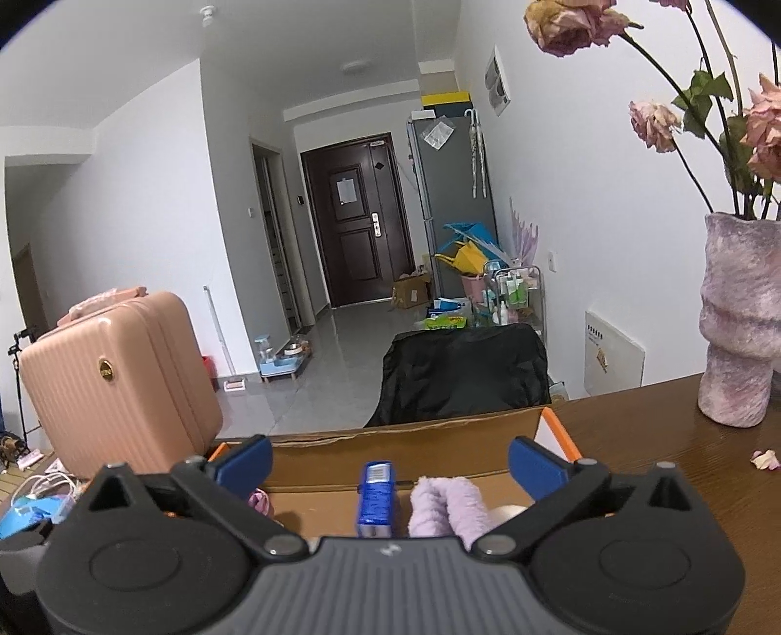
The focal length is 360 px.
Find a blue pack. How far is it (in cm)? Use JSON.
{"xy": [375, 498], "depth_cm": 27.0}
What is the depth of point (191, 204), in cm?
229.1
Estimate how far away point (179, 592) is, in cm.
3.8
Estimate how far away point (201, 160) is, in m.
2.161
